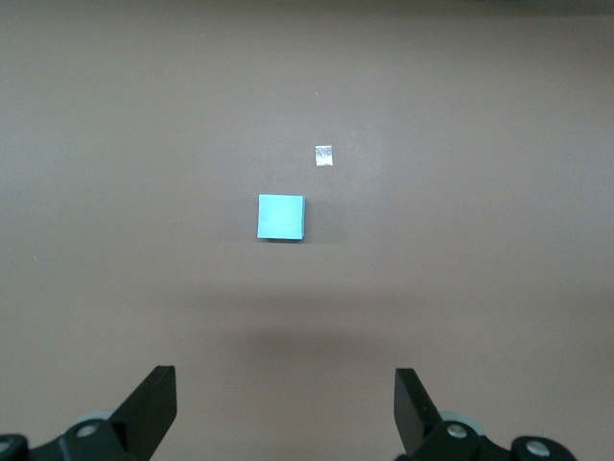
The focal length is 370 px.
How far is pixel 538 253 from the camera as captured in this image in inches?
22.32

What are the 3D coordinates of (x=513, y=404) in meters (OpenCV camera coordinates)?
(0.320, 0.267, 0.578)

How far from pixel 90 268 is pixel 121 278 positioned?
0.051 metres

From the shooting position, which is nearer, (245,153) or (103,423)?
(103,423)

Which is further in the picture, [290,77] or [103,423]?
[290,77]

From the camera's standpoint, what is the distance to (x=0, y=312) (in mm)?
588

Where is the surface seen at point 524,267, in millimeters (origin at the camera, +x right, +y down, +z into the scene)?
(330, 50, 568)

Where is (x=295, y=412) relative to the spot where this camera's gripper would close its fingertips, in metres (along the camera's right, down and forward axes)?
(-0.012, 0.219, 0.422)

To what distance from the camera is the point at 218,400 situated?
1.928 ft

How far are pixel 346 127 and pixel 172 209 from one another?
297 millimetres

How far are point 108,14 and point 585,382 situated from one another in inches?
36.59

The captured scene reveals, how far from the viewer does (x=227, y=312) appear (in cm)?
58.1

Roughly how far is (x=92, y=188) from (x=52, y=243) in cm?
10.9

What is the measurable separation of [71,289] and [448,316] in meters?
0.594

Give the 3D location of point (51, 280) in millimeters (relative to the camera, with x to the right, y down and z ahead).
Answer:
(-410, 73, 584)

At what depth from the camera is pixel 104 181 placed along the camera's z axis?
0.575 m

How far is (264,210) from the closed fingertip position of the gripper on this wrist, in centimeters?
36.8

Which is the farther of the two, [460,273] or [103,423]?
[460,273]

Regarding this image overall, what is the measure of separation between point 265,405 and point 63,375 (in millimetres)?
327

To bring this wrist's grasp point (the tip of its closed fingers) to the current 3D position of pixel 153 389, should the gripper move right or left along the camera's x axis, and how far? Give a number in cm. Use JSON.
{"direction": "left", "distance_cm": 4.4}

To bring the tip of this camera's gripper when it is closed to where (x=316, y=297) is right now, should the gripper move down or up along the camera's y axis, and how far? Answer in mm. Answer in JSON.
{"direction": "down", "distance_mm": 35}

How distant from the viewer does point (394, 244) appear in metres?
0.571

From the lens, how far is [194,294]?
581mm

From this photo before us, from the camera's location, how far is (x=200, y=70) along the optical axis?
565 millimetres

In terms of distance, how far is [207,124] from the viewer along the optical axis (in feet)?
1.865
